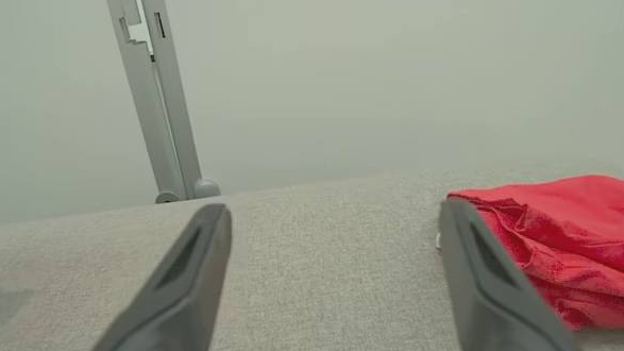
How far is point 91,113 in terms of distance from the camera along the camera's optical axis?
783 mm

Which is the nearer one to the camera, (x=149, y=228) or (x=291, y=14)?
(x=149, y=228)

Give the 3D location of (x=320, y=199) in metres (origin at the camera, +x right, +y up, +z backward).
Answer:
(0.008, -0.023, -0.487)

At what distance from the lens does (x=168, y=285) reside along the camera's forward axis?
3.42 inches

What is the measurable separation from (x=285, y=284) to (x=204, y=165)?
51.5 centimetres

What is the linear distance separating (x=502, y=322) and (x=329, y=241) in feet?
1.08

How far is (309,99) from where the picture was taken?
81.4 cm

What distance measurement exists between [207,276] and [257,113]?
736 millimetres

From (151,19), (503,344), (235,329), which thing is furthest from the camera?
(151,19)

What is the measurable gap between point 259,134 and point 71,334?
1.737 ft

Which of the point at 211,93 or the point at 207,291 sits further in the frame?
the point at 211,93

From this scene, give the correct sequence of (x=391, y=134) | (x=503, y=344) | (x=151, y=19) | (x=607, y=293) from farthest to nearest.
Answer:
1. (x=391, y=134)
2. (x=151, y=19)
3. (x=607, y=293)
4. (x=503, y=344)

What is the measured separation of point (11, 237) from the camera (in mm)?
472

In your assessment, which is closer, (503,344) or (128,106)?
(503,344)

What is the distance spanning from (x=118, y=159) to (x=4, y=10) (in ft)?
0.84

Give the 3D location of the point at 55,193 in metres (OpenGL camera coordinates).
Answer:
(-0.405, -0.029, -0.826)

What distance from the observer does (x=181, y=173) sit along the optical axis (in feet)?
2.77

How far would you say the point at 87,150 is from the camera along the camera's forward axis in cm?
80.4

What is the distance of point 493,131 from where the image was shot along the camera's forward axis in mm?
863

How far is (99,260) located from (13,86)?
475mm

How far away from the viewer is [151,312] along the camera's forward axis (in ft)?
0.27

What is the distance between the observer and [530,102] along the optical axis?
848 mm

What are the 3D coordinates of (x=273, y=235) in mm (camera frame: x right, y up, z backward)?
(-31, -49, -422)
